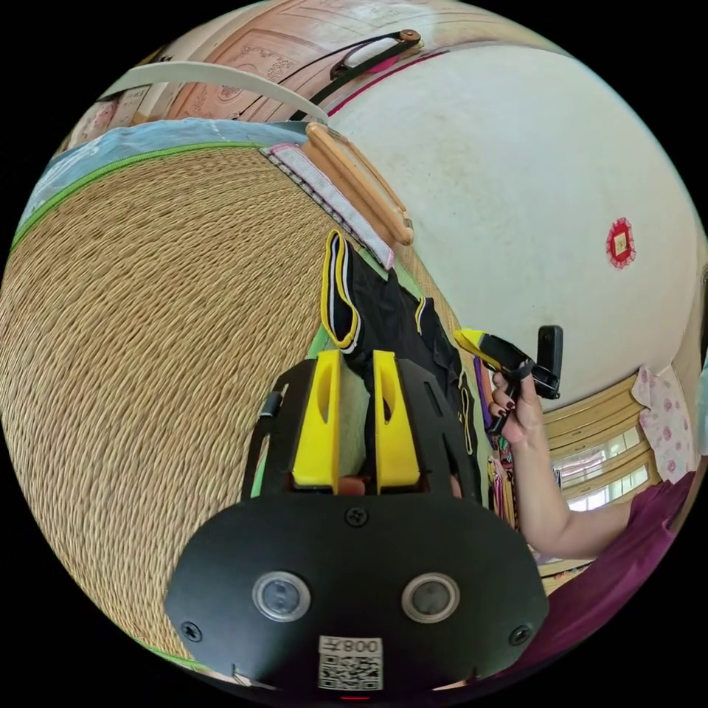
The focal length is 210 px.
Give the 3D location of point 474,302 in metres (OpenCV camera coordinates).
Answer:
(0.682, -0.332, 1.047)

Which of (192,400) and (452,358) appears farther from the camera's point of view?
(452,358)

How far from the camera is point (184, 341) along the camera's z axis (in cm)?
12.6

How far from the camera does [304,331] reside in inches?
9.11

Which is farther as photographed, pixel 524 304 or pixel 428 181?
pixel 524 304

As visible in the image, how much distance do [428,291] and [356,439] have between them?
0.774m

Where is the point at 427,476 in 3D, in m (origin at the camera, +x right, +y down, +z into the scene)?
(0.024, 0.038, 0.060)

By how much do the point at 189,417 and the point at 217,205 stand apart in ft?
0.766

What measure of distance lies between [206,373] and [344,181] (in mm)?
525

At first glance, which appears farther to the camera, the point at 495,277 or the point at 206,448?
the point at 495,277

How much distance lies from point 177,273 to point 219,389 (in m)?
0.107

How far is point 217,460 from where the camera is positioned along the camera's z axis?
120 mm

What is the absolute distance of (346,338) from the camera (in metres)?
0.236

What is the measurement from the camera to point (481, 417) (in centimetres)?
104.1

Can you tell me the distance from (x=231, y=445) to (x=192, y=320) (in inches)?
4.03

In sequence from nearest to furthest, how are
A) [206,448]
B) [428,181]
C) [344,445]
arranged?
[206,448] < [344,445] < [428,181]

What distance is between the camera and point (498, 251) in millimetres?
783

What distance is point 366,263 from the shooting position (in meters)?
0.408

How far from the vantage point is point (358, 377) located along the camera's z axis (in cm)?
28.0

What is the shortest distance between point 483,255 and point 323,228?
88.3 centimetres

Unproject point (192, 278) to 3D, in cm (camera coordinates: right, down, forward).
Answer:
(-14.1, -7.1, 13.9)

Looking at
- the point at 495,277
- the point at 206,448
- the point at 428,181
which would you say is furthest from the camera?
the point at 495,277

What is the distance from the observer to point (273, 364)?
0.610 feet
